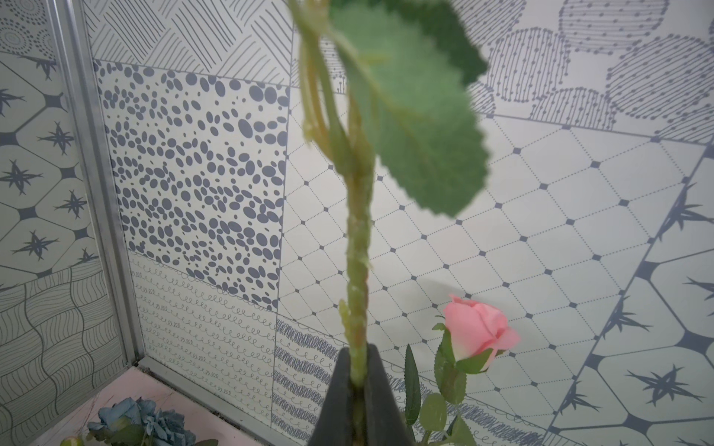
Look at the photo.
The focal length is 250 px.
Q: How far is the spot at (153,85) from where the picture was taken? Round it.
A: 39 centimeters
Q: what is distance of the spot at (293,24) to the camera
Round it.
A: 30 centimeters
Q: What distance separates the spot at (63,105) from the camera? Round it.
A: 42 centimeters
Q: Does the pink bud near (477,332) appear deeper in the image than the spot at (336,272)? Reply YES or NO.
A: NO
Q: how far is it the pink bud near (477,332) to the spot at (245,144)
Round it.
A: 36 centimeters
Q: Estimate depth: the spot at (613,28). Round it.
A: 21 centimeters
